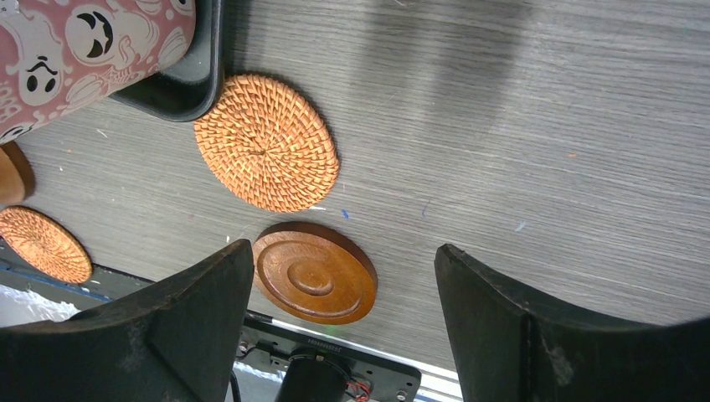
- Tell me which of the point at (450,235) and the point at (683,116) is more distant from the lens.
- The point at (450,235).
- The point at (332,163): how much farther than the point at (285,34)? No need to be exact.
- Roughly 3 cm.
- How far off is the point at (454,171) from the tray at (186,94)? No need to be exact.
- Roughly 17 cm.
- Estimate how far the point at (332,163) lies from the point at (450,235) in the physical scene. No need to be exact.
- Roughly 9 cm.
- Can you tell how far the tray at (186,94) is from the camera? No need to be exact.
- Roughly 22 cm.
